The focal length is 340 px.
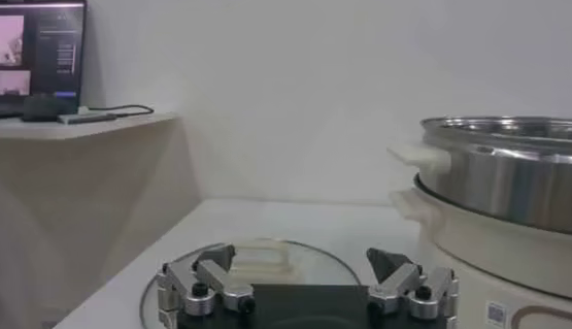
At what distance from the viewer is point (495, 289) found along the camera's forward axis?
306 millimetres

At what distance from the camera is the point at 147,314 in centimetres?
41.9

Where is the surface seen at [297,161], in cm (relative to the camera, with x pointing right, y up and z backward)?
(2.5, 0.7, -76.9)

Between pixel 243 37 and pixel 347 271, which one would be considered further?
pixel 243 37

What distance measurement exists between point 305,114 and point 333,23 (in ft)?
0.647

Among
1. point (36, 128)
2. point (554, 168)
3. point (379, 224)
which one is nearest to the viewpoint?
point (554, 168)

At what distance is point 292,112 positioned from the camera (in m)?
0.751

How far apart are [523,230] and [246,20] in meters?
0.649

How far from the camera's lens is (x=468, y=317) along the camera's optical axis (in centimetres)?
33.2

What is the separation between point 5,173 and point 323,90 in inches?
34.29

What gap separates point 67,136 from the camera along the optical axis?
0.478 m

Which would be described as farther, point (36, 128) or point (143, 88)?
point (143, 88)

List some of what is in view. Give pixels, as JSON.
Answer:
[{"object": "lid", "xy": [258, 262]}]

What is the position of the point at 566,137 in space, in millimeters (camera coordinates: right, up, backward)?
(380, 36, -451)

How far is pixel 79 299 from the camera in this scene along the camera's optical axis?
94.5 cm

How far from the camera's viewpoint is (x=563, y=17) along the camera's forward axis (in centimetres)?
62.6

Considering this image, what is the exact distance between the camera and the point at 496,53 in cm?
66.5

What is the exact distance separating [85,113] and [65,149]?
0.363 m
